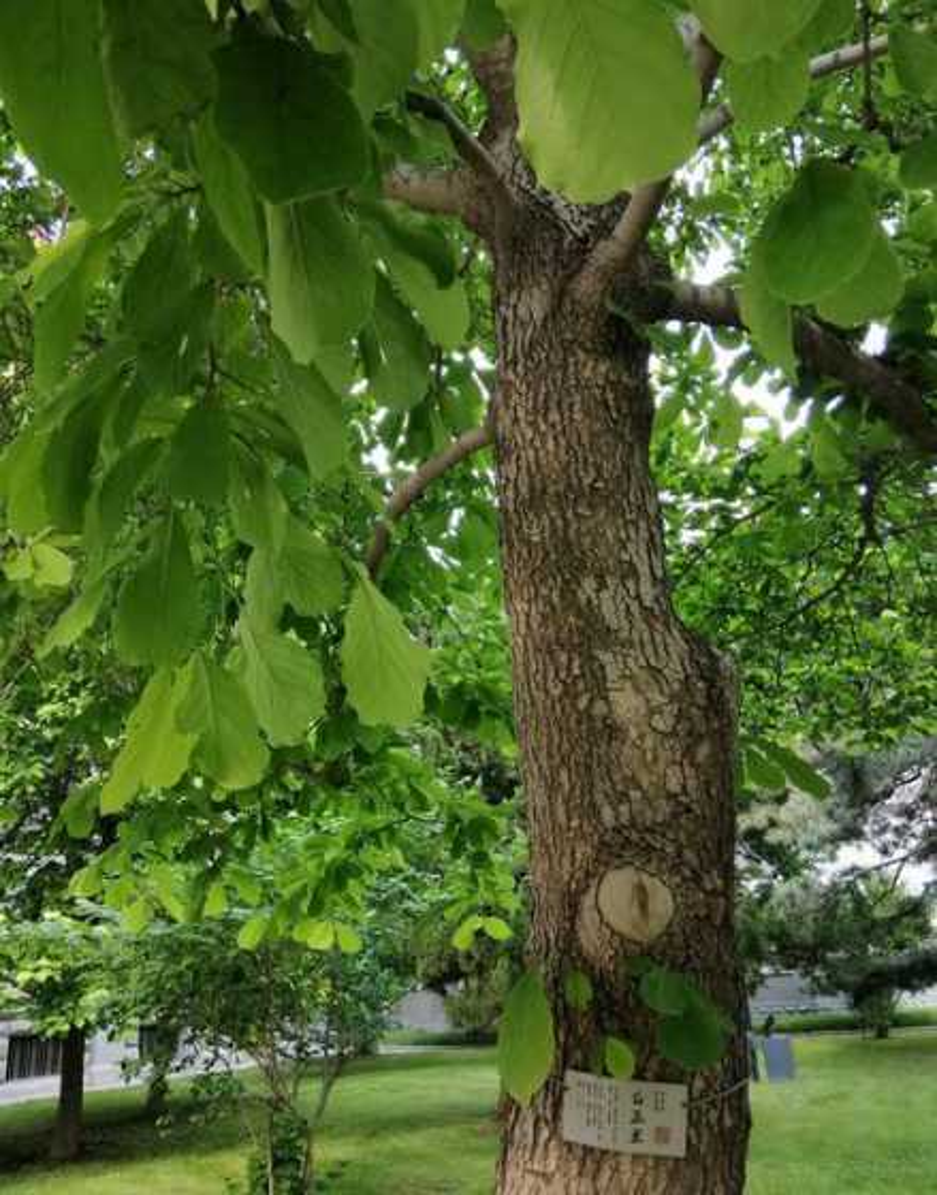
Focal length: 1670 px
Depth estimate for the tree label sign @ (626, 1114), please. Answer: 2.23 meters
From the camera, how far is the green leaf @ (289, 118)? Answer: 1.30 meters
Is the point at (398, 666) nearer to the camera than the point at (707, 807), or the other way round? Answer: the point at (398, 666)
